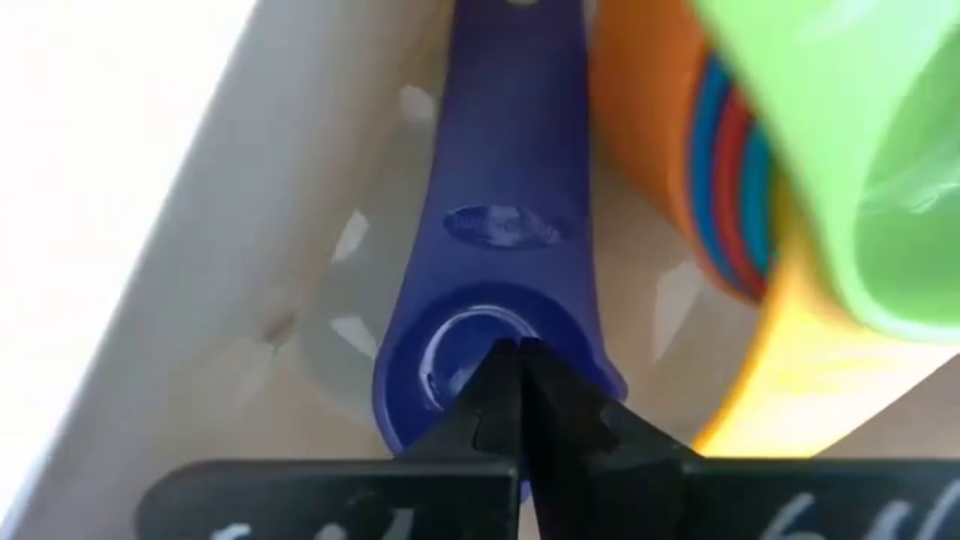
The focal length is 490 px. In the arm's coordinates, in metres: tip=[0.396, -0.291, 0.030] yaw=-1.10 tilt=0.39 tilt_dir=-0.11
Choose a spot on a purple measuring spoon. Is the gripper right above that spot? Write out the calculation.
Purple measuring spoon: pixel (498, 282)
Spot straight below the gripper: (481, 327)
Offset right in the picture ~ 0.000 m
Offset up in the picture ~ 0.015 m
Picture right, in the arm's axes = (cos(yaw), sin(yaw)) = (cos(-1.10), sin(-1.10)) = (0.454, -0.891)
Picture up, in the arm's axes = (-sin(yaw), cos(yaw)) = (0.891, 0.454)
Move = offset right * picture right + offset up * picture up = 0.000 * (0.454, -0.891) + 0.015 * (0.891, 0.454) = (0.013, 0.007) m
Goal = tip + move = (0.396, -0.291) + (0.013, 0.007) = (0.409, -0.284) m
Length of the move = sqrt(0.013**2 + 0.007**2) = 0.015 m
Lined up (within 0.02 m)? 0.015 < 0.02, so yes
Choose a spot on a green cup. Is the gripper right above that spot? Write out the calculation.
Green cup: pixel (845, 65)
Spot straight below the gripper: (481, 327)
Offset right in the picture ~ 0.029 m
Offset up in the picture ~ 0.048 m
Picture right, in the arm's axes = (cos(yaw), sin(yaw)) = (cos(-1.10), sin(-1.10)) = (0.454, -0.891)
Picture up, in the arm's axes = (-sin(yaw), cos(yaw)) = (0.891, 0.454)
Move = offset right * picture right + offset up * picture up = 0.029 * (0.454, -0.891) + 0.048 * (0.891, 0.454) = (0.056, -0.004) m
Goal = tip + move = (0.396, -0.291) + (0.056, -0.004) = (0.452, -0.295) m
Length of the move = sqrt(0.056**2 + (-0.004)**2) = 0.056 m
Lined up (within 0.02 m)? 0.056 >= 0.02, so no
